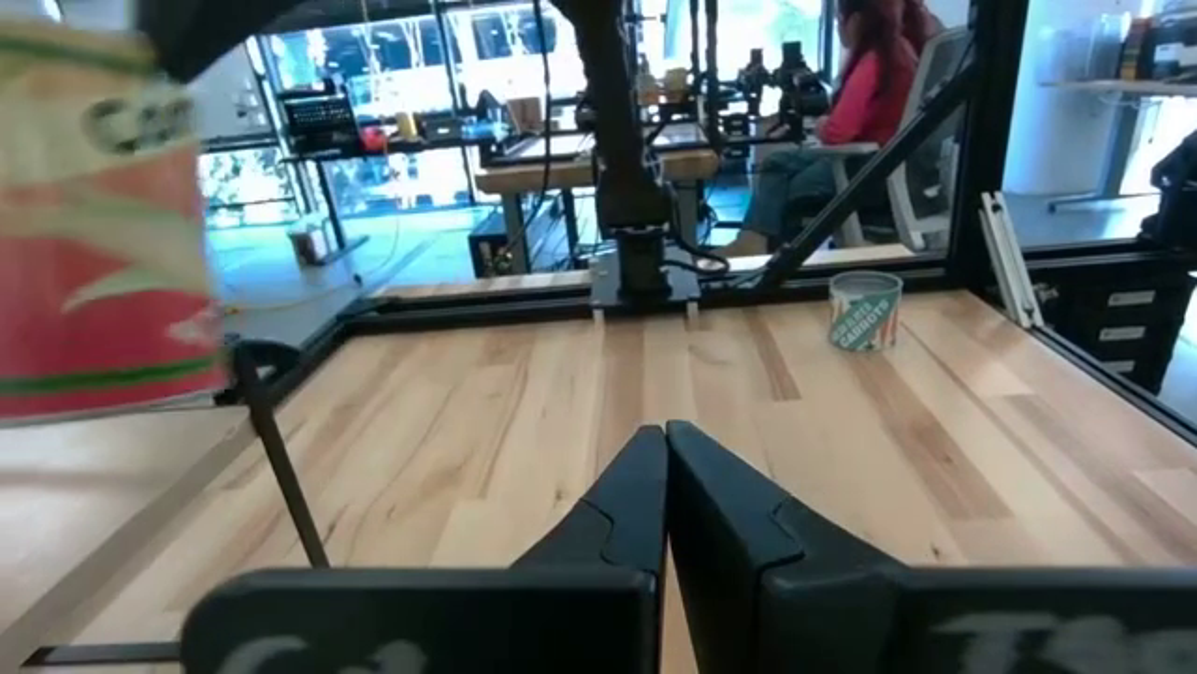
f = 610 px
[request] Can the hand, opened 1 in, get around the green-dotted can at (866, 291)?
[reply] no
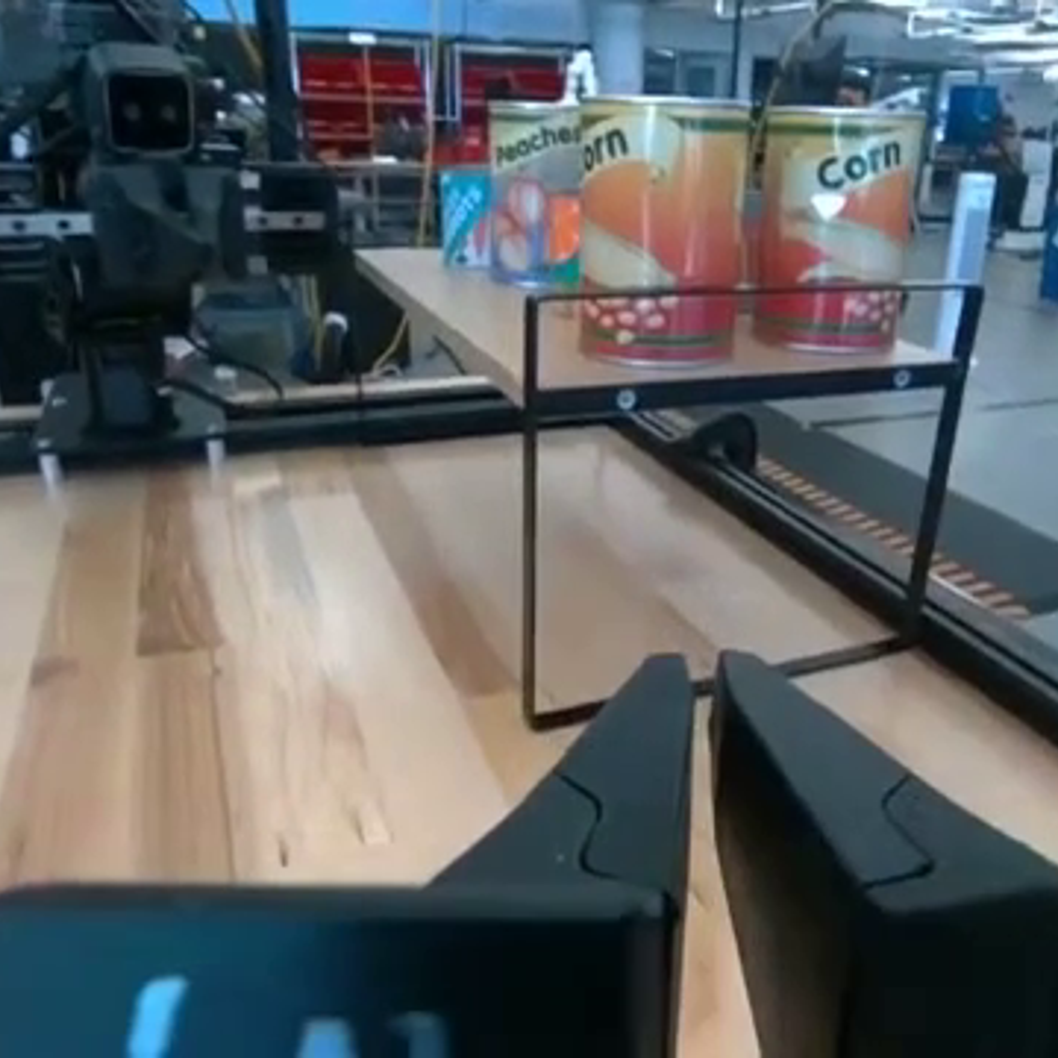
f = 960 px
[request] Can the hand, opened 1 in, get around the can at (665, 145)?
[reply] no
